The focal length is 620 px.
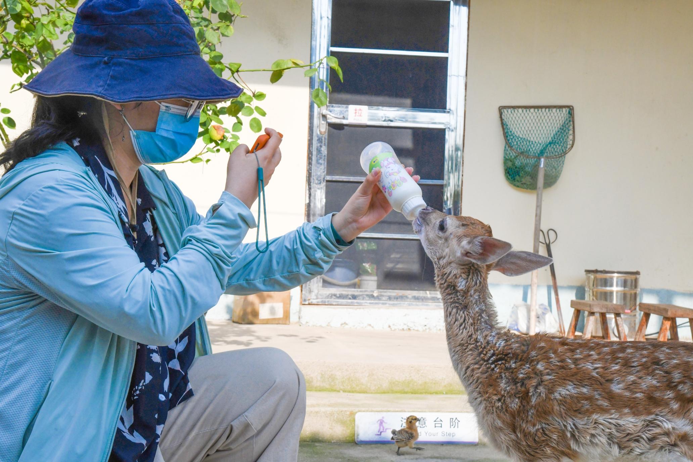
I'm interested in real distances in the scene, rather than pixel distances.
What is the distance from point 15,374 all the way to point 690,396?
2377 mm

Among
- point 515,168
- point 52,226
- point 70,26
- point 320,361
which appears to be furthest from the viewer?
point 515,168

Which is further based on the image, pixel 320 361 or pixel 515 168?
pixel 515 168

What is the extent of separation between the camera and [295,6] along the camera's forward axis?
6.26 m

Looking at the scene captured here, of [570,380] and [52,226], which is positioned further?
[570,380]

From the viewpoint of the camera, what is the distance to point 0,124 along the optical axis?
10.5ft

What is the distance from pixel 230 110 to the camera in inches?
122

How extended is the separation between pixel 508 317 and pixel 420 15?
3.26 m

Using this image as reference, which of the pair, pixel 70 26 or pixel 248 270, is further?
pixel 70 26

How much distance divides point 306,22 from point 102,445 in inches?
208

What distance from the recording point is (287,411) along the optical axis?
2344mm

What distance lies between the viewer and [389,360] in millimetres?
4871

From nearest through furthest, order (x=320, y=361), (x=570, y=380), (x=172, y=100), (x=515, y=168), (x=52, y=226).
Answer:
(x=52, y=226) → (x=172, y=100) → (x=570, y=380) → (x=320, y=361) → (x=515, y=168)

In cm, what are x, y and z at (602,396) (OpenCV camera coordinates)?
(104, 67, 252)

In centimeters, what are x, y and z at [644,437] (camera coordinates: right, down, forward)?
(118, 82, 246)

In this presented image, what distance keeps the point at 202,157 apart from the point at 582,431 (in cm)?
463

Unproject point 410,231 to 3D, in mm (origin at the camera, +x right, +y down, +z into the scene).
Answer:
(666, 2, 6461)

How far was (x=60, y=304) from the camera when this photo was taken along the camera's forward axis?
170 centimetres

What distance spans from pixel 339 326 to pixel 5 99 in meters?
4.00

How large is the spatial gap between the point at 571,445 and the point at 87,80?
2262mm

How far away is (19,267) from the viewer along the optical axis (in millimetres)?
1675

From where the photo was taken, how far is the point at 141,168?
2436 mm

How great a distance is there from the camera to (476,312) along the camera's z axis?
2984mm
